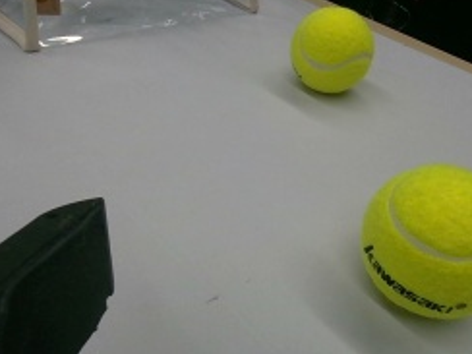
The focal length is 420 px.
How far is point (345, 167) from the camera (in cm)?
27.5
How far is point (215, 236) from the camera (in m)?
0.212
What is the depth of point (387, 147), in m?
0.300
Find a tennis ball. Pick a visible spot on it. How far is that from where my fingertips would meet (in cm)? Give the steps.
Where the fingertips would meet: at (310, 211), depth: about 11.2 cm
Tennis ball: at (442, 240), depth: about 15.6 cm
Forward = object depth - fingertip depth = 15.6 - 11.2 = 4.4 cm
Right of the fingertips: about 5.2 cm
Down from the fingertips: about 1.3 cm
Distance = sqrt(forward^2 + right^2 + down^2) = sqrt(4.4^2 + 5.2^2 + 1.3^2) = 6.9 cm
